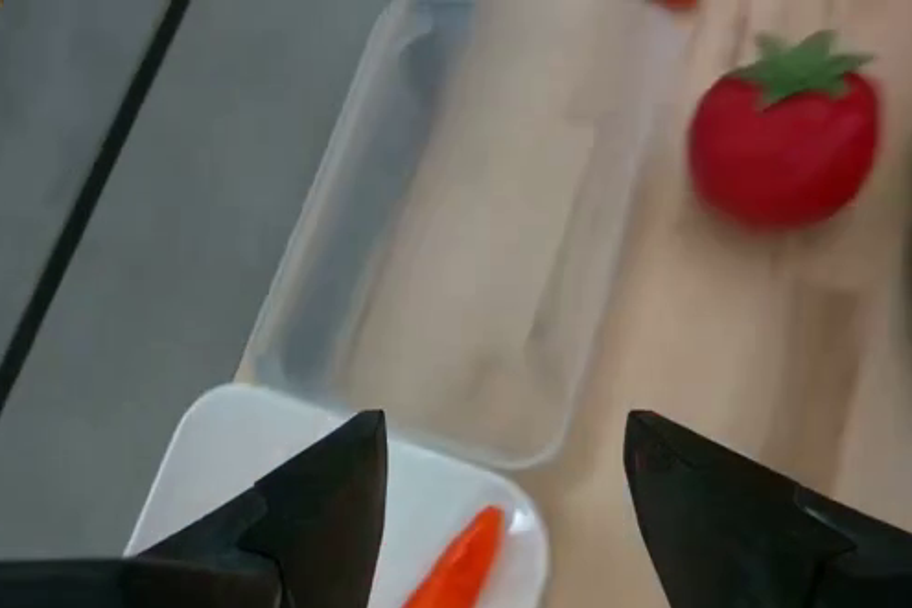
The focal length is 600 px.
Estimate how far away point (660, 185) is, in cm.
27.8
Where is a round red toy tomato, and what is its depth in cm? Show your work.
Pixel: (783, 139)
Opposite edges: (783, 45), (783, 227)
Size in pixels = 227 - 45 = 182 px
Real size ≈ 6.7 cm
Distance = focal length * real size / size in pixels = 600 * 6.7 / 182 = 22.1 cm
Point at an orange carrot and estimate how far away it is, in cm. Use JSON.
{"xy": [439, 607], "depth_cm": 23.7}
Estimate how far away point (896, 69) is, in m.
0.264
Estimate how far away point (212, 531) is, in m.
0.064
